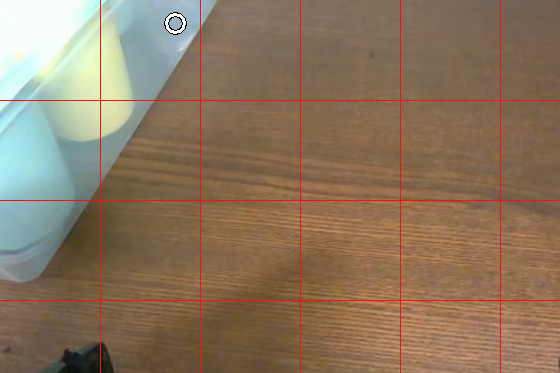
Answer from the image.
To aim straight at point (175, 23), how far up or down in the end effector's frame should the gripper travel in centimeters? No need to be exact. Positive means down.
-6
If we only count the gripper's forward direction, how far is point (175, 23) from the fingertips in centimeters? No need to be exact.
27
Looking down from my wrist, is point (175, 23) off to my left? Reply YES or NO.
YES
